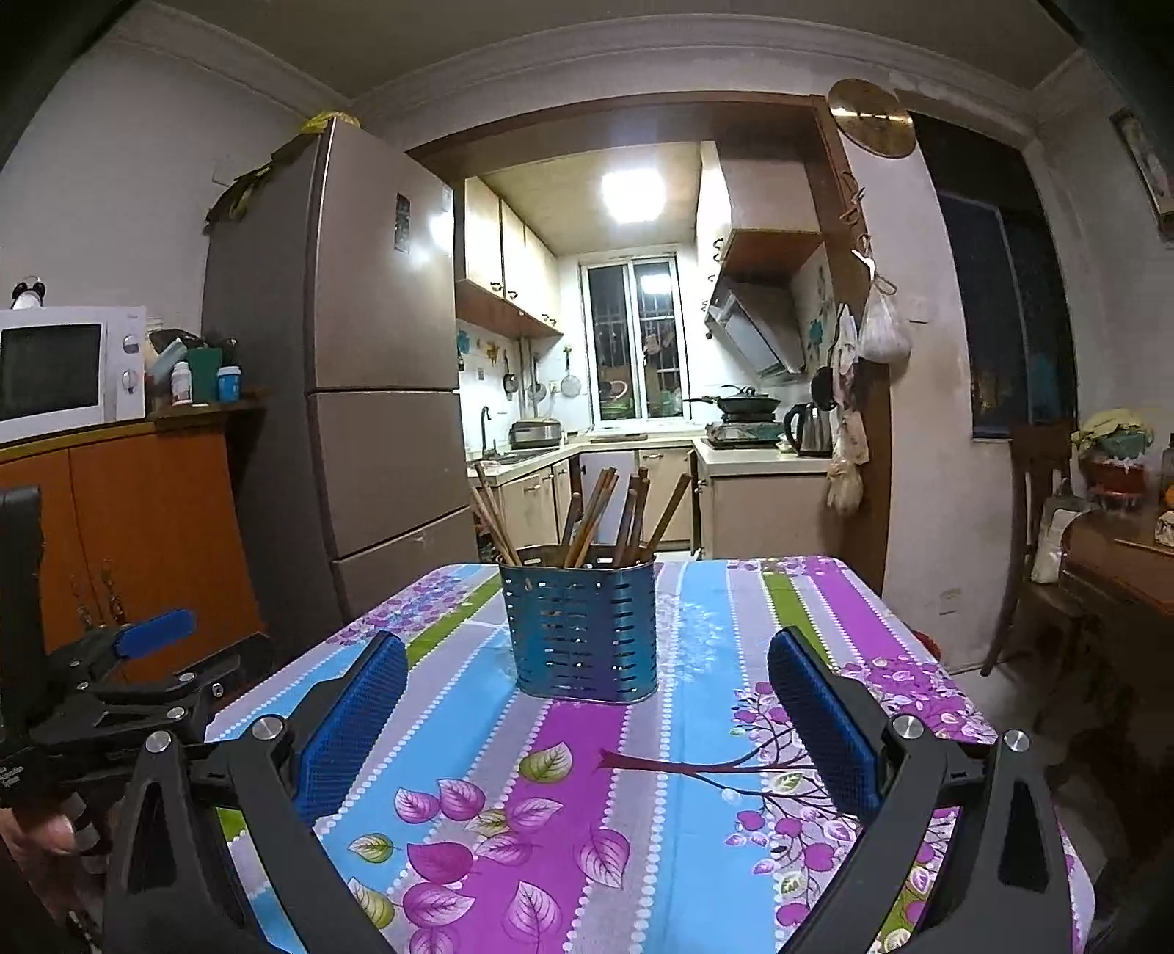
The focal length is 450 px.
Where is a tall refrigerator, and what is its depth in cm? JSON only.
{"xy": [332, 276], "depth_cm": 76.3}
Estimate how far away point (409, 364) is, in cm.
104.3
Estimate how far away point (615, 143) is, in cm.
133.1
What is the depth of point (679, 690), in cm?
41.1
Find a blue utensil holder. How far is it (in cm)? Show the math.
Pixel: (580, 627)
Opposite edges: (510, 627), (654, 623)
Span in the image = √((654 - 510)² + (627 - 623)²) = 144 px
True span ≈ 13.7 cm
Distance from the camera = focal length · true span / span in the image = 450 · 13.7 / 144 = 42.8 cm
